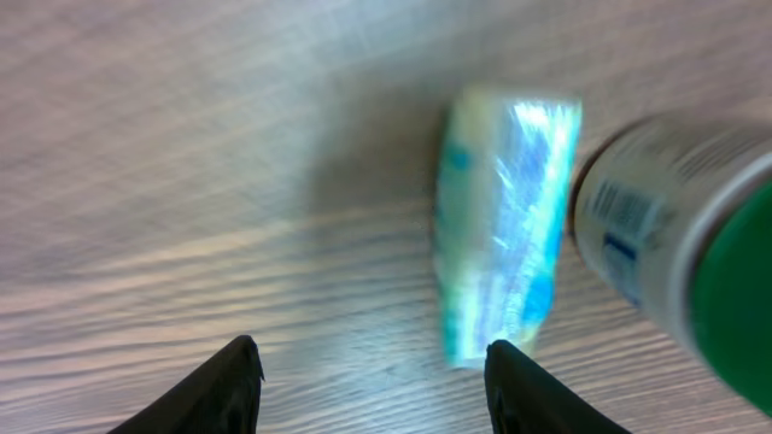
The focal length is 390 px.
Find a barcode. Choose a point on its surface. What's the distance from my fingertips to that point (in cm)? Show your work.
Where the fingertips would meet: at (381, 359), depth ~ 9.5 cm
Barcode: at (623, 206), depth ~ 12.1 cm
Forward = object depth - fingertip depth = 12.1 - 9.5 = 2.6 cm
Right of the fingertips ~ 7.5 cm
Down from the fingertips ~ -3.8 cm
Total distance = sqrt(forward**2 + right**2 + down**2) = sqrt(2.6**2 + 7.5**2 + (-3.8)**2) = 8.8 cm
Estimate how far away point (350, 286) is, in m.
0.160
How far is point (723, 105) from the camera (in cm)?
14.0
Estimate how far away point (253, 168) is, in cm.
14.7
